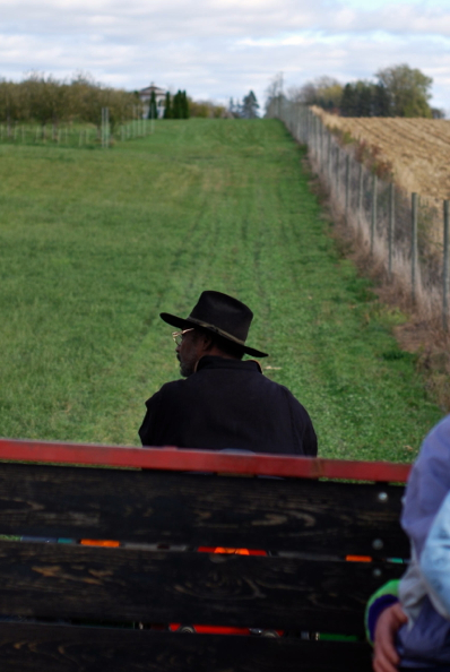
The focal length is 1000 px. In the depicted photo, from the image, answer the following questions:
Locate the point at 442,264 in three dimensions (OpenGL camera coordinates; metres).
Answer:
(2.75, 0.91, -12.53)

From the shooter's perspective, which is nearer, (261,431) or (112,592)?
(112,592)

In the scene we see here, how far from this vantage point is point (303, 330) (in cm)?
1368

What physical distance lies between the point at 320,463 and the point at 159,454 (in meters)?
0.43

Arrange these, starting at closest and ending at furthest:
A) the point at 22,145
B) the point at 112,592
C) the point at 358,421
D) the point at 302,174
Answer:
the point at 112,592
the point at 358,421
the point at 302,174
the point at 22,145

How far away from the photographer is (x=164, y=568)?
9.00 feet

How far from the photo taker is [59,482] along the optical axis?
9.02 ft

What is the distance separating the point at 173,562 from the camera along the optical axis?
2.74 m

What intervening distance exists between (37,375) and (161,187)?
27135 millimetres

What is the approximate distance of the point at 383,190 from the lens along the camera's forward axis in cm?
1910

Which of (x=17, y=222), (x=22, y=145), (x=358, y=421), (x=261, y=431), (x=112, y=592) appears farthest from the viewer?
(x=22, y=145)

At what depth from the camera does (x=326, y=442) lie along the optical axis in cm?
817

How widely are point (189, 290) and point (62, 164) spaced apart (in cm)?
2595

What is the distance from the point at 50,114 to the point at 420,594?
5948cm

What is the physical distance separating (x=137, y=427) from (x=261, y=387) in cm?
508

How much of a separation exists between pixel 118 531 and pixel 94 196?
31.9 meters

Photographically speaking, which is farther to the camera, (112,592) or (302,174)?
(302,174)

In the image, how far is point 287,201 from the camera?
3183 centimetres

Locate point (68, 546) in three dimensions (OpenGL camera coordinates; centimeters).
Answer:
(-42, -57, -276)

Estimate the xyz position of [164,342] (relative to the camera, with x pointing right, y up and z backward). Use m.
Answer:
(-0.78, -0.08, -12.96)

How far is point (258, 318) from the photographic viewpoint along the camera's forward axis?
14651 mm

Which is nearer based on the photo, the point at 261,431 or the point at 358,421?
the point at 261,431

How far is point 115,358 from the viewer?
11.7m
